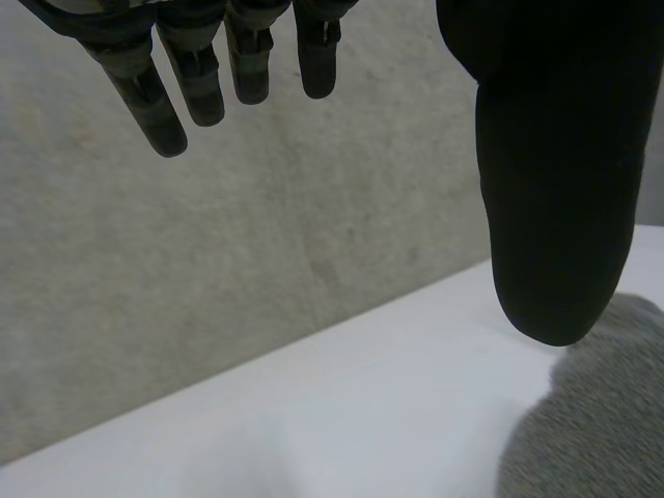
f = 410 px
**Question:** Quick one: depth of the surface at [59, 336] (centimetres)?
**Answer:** 57 cm

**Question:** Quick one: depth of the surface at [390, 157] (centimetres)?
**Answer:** 73 cm

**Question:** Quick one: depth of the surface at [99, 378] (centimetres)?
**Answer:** 60 cm

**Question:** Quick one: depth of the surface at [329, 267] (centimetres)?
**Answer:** 72 cm

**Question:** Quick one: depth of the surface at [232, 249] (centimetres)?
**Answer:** 65 cm

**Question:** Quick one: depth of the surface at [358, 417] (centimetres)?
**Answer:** 46 cm

